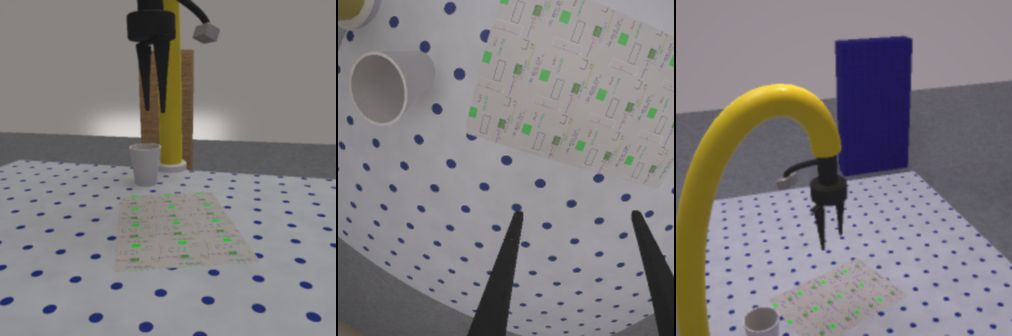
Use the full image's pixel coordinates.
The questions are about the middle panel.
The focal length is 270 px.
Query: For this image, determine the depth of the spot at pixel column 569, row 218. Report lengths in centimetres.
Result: 41.1 centimetres
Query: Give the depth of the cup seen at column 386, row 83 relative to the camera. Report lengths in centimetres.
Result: 30.5 centimetres
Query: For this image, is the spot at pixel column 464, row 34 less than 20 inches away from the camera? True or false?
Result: true
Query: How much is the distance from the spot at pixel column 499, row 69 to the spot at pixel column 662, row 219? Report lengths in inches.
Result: 13.8 inches
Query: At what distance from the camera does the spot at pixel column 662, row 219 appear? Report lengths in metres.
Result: 0.391 metres
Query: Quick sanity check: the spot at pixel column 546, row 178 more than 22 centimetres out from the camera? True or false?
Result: true
